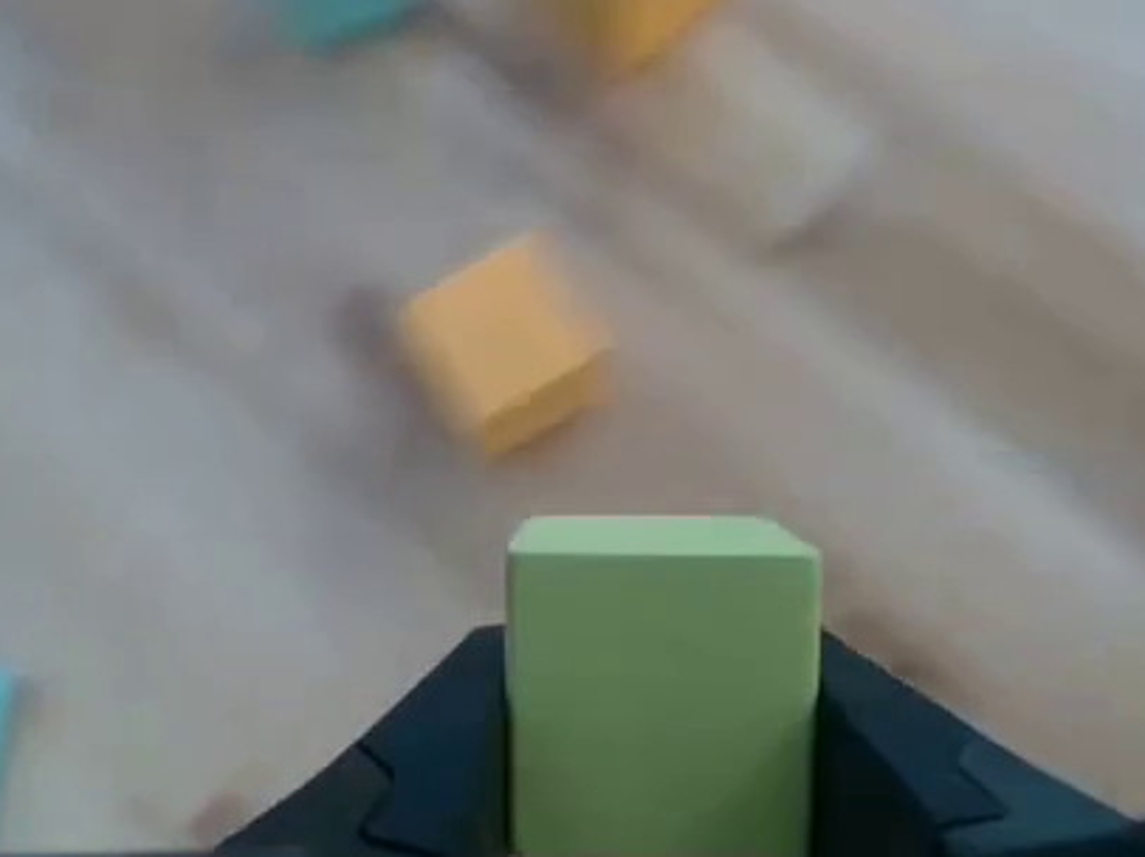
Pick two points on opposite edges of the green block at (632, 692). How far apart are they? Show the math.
True span ≈ 2.9 cm
Endpoints: (509, 692), (816, 692)
Span in pixels = 816 − 509 = 307 px
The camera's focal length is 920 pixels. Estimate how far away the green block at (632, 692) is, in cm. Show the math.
Distance = focal length × true span ÷ span in pixels = 920 × 2.9 ÷ 307 = 8.7 cm
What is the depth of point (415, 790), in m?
0.07
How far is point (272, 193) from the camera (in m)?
0.22
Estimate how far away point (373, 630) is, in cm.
20.5
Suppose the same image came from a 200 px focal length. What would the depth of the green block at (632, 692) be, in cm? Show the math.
Distance = focal length × true span ÷ span in pixels = 200 × 2.9 ÷ 307 = 1.9 cm
